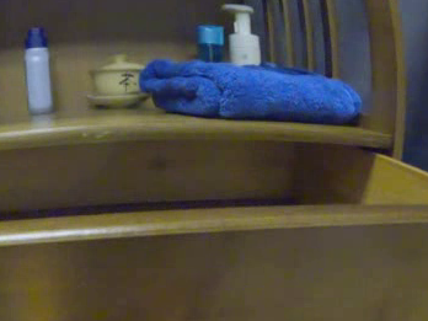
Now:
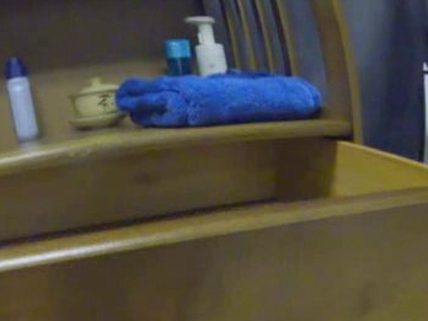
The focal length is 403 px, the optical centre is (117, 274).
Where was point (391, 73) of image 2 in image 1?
[425, 89]
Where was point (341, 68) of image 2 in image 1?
[390, 77]
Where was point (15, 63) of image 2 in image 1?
[36, 33]
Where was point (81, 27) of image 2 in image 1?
[112, 3]
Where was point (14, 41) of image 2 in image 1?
[38, 11]
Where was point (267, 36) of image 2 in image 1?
[310, 34]
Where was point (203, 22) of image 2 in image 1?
[241, 11]
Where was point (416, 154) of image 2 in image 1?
out of view
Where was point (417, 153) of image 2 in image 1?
out of view
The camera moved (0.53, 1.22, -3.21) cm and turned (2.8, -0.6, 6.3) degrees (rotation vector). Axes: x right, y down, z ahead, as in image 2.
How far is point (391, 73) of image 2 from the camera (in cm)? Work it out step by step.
In image 1: (425, 89)
Lens distortion: too large to triangulate
Depth by eye: about 66.6 cm
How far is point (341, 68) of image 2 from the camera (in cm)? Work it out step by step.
In image 1: (390, 77)
Lens distortion: too large to triangulate
Depth by eye: about 28.6 cm
